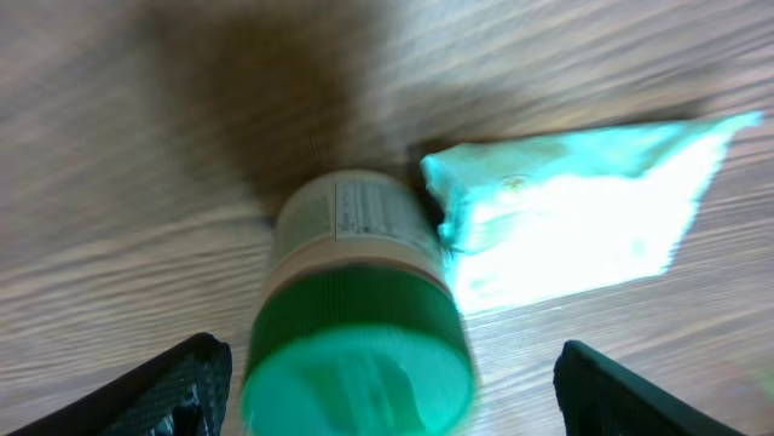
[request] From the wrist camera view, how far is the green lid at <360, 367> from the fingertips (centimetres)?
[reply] 0.6 cm
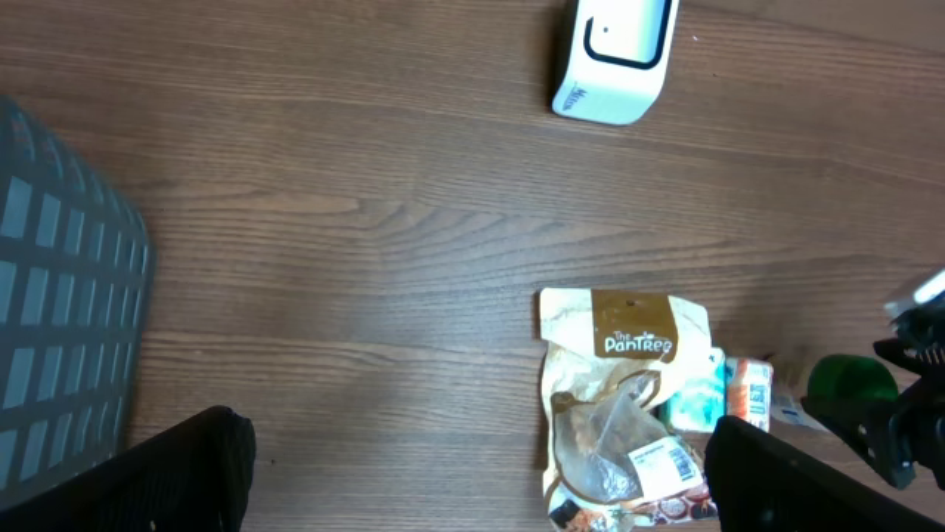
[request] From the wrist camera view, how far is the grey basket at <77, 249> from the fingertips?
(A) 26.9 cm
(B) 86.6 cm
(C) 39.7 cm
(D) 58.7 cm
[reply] A
